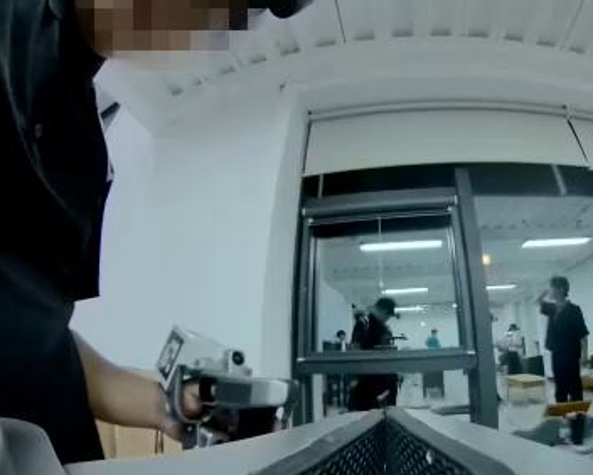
(1) how far away is the surface at 462,83 from the camera in this shot
[meters] Digits only.
Solution: 1.27
(2) What's the as-the-crow-flies distance from the surface at 191,292 to the surface at 285,155? [meters] Digits only.
Solution: 0.85
(3) how far is the surface at 462,83 from the surface at 169,214 in real life
[meters] Digits only.
Solution: 1.93
(4) Depth reading at the surface at 285,155? [meters] Digits only.
Solution: 1.45
(5) how far the surface at 452,59 from the surface at 208,307
[meters] Digits only.
Solution: 1.95
(6) Less than 0.5 m between the lens and the surface at 191,292? True or false?
Solution: False
